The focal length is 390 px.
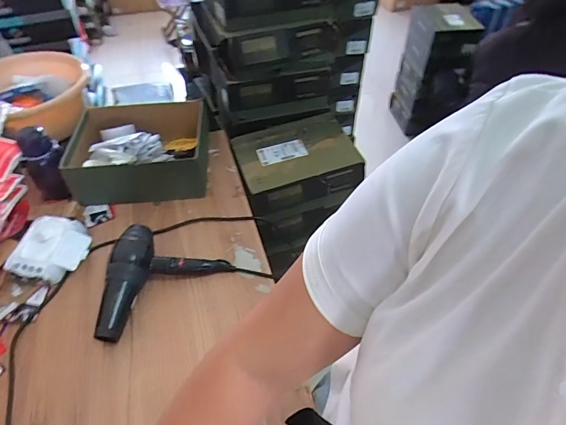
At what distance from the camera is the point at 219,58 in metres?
1.025

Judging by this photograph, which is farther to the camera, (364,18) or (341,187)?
(364,18)

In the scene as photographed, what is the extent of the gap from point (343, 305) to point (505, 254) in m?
0.118

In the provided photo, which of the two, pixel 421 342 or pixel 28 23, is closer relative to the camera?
pixel 421 342

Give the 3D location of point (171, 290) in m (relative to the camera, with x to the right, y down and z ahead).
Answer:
(-0.237, 0.166, 0.833)

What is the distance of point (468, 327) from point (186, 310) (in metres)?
0.662

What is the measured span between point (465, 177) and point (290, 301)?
6.73 inches

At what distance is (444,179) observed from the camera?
0.221 m

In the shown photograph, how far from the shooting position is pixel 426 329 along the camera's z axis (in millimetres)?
227

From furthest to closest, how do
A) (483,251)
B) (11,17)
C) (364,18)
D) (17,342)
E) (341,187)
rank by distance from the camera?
(11,17) → (364,18) → (341,187) → (17,342) → (483,251)

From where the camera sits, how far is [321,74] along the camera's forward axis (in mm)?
1208

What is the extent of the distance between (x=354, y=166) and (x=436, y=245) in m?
0.863

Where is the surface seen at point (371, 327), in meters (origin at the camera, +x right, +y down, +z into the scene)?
(0.061, 0.079, 0.270)

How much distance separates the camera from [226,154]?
3.746 ft

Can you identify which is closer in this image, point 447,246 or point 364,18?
point 447,246

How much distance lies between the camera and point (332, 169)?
1053 millimetres

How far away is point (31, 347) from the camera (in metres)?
0.740

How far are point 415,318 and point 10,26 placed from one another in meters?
2.210

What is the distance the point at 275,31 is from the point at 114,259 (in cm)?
74.5

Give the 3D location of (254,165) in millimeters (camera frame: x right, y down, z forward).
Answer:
(-79, -128, 1079)

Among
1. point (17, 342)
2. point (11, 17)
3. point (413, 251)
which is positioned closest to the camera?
point (413, 251)

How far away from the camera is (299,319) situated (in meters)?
0.321

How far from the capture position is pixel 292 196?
1070 mm
